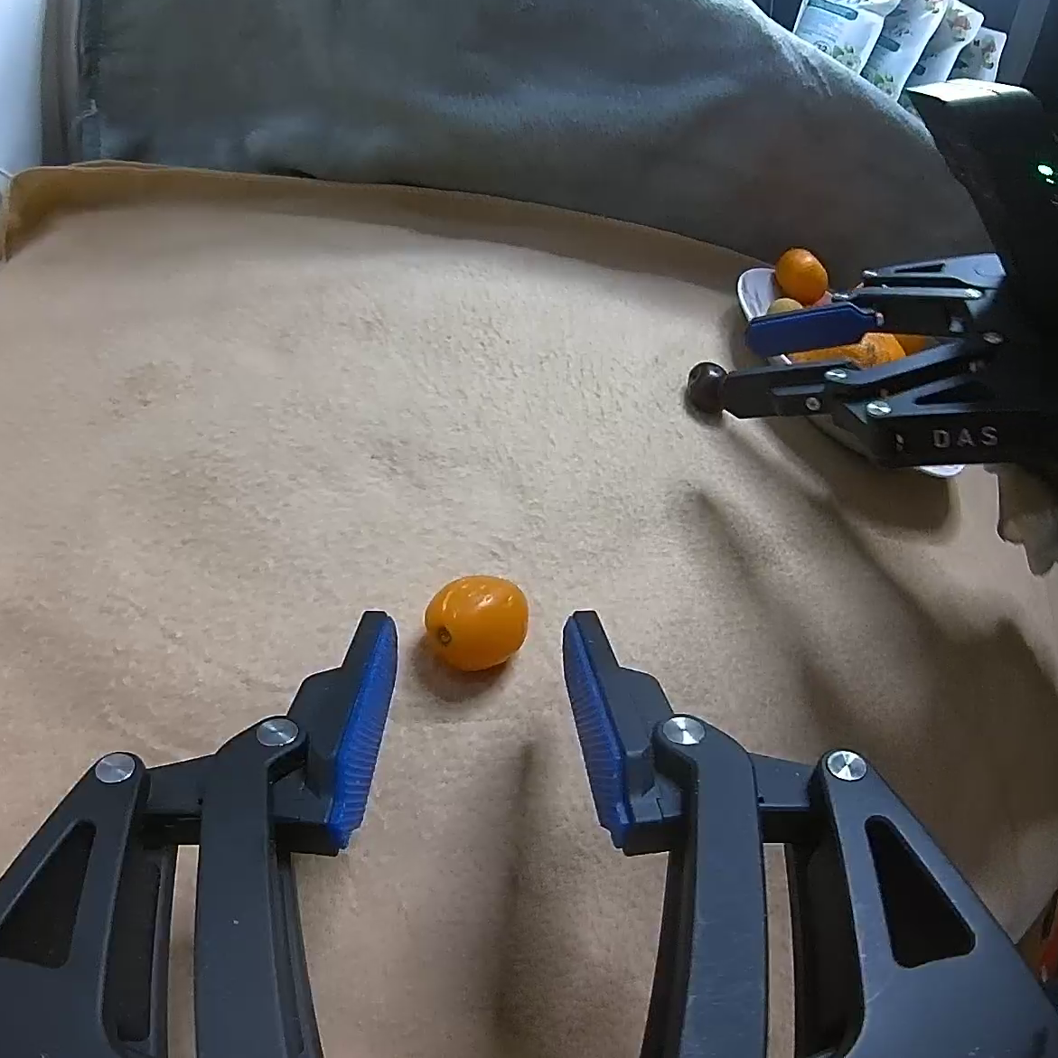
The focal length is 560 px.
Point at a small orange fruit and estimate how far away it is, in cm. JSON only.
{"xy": [479, 615], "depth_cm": 12.9}
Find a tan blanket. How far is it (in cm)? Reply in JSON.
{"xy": [218, 419], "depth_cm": 17.2}
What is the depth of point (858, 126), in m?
0.250
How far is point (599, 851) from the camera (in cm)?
11.1
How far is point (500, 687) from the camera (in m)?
0.137
